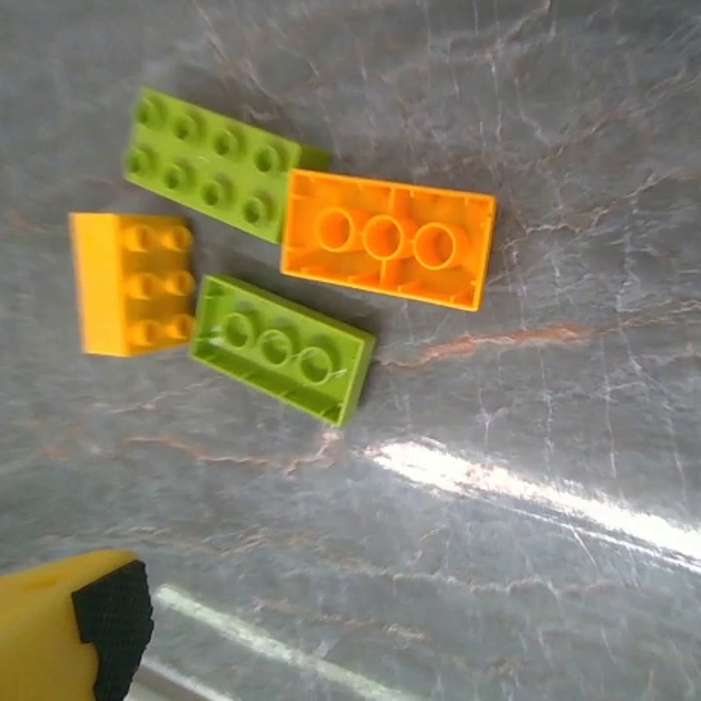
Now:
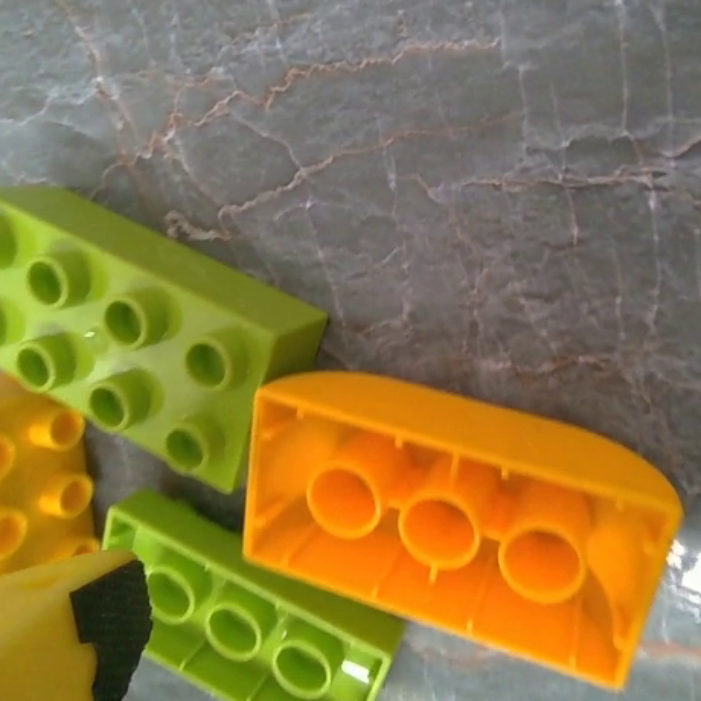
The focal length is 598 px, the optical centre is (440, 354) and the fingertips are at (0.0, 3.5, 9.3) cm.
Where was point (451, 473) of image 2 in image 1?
[390, 204]
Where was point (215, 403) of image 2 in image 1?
[269, 181]
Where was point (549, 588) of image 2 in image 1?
[439, 261]
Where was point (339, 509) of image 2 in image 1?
[332, 235]
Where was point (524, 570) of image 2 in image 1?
[427, 253]
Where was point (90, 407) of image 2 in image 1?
[201, 197]
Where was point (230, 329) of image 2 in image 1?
[278, 141]
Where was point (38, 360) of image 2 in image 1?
[175, 173]
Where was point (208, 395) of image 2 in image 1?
[265, 177]
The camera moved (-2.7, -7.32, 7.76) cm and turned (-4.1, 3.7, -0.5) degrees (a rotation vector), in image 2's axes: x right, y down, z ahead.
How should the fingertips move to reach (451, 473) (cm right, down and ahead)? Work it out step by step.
Match in image 1: (390, 204)
Lens distortion: small
With the camera's turn undone = (390, 204) rotated by (4.1, -3.7, 0.5) degrees = (351, 156)
Parallax in y = 156 − 473 = -317 px
Pixels from centre = 156 − 354 = -198 px
Depth = (focal length × move down − pixels from centre × move ahead) ÷ parallax = (598 × (-7.32) − (-198) × 7.76) ÷ (-317) = (-4377.36 − (-1536.48)) ÷ (-317) = -2840.88 ÷ (-317) = 9.0 cm
Right of the camera = (x − centre x) × depth ÷ focal length = (451 − 440) × 9.0 ÷ 598 = 0.2 cm
Down from the camera = (y − centre y) × depth ÷ focal length = (473 − 354) × 9.0 ÷ 598 = 1.8 cm
Offset = (right, down, depth) − fingertips = (0.2, 1.8, 9.0) − (0.0, 3.5, 9.3) = (0.2, -1.7, -0.3) cm
Between the fingers? maybe
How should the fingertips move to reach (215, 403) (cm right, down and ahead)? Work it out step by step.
Match in image 1: (269, 181)
Lens distortion: small
With the camera's turn undone = (269, 181) rotated by (4.1, -3.7, 0.5) degrees = (223, 128)
Parallax in y = 128 − 403 = -275 px
Pixels from centre = 128 − 354 = -226 px
Depth = (focal length × move down − pixels from centre × move ahead) ÷ parallax = (598 × (-7.32) − (-226) × 7.76) ÷ (-275) = (-4377.36 − (-1753.76)) ÷ (-275) = -2623.6 ÷ (-275) = 9.5 cm
Right of the camera = (x − centre x) × depth ÷ focal length = (215 − 440) × 9.5 ÷ 598 = -3.6 cm
Down from the camera = (y − centre y) × depth ÷ focal length = (403 − 354) × 9.5 ÷ 598 = 0.8 cm
Offset = (right, down, depth) − fingertips = (-3.6, 0.8, 9.5) − (0.0, 3.5, 9.3) = (-3.6, -2.7, 0.2) cm
Between the fingers? no
